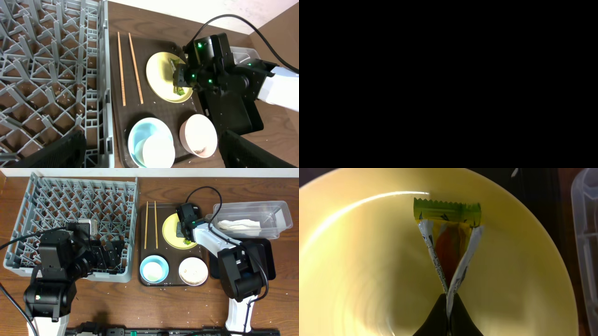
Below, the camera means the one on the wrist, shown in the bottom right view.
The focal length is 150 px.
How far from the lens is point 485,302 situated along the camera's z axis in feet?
0.324

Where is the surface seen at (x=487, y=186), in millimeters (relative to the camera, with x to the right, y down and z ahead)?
(21, -35, 81)

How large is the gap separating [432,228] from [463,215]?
18mm

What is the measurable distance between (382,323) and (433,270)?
0.156 ft

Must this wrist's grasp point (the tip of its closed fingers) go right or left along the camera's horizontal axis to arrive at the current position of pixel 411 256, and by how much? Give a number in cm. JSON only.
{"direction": "left", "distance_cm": 2.3}

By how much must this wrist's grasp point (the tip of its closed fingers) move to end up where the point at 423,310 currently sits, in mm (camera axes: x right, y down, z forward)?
(-15, 4, 3)

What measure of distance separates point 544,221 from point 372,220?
4.40 inches

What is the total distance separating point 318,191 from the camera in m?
0.079

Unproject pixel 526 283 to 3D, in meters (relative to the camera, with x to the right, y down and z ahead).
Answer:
(0.048, 0.020, 0.091)

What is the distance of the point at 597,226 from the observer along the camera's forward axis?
101 millimetres

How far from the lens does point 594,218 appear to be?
10.1 cm

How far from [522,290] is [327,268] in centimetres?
12.2

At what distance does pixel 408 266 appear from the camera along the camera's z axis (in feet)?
0.321

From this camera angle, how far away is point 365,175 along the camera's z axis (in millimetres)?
82

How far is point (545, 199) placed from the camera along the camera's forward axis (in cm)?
10.1

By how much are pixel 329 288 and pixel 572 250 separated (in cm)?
16.1

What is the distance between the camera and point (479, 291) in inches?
3.93

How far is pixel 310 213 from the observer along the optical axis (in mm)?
83

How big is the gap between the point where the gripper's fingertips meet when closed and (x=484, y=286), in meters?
0.027

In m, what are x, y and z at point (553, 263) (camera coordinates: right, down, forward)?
(0.058, 0.007, 0.082)

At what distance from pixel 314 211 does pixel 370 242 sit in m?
0.033
